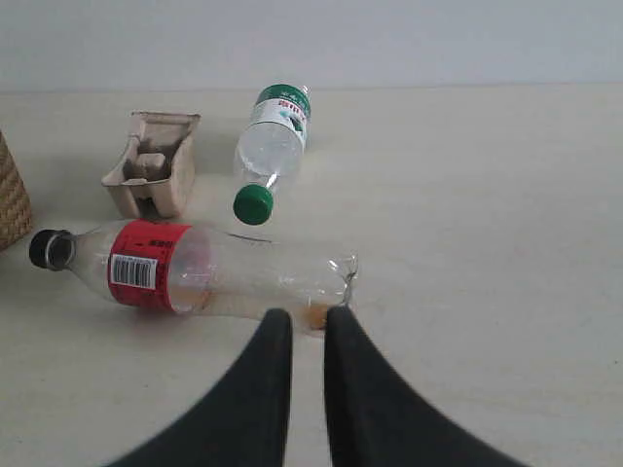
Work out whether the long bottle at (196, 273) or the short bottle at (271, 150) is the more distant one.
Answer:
The short bottle is further.
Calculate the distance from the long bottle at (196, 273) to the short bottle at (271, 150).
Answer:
That's roughly 150 millimeters.
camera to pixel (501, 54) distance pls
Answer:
612 millimeters or so.
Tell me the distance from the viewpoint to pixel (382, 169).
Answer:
Roughly 493 millimeters.
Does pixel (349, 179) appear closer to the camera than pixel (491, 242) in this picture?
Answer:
No
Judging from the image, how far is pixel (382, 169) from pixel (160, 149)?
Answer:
Around 222 millimeters.
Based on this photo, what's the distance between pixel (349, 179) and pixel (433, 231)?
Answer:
Roughly 108 millimeters in a straight line.
